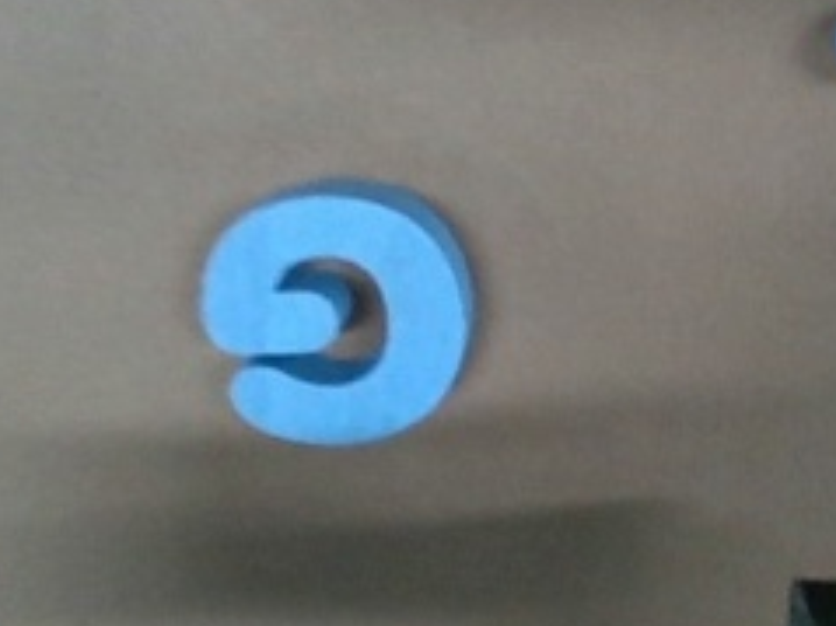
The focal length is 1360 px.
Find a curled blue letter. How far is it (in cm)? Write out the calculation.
Position in the image: (274, 299)
Endpoints: (298, 191), (386, 434)
Span in pixels = √((386 - 298)² + (434 - 191)²) = 258 px
True span ≈ 3.2 cm
Distance from the camera = focal length × true span / span in pixels = 1360 × 3.2 / 258 = 16.9 cm
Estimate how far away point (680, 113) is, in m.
0.16
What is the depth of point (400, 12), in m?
0.16
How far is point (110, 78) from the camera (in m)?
0.16
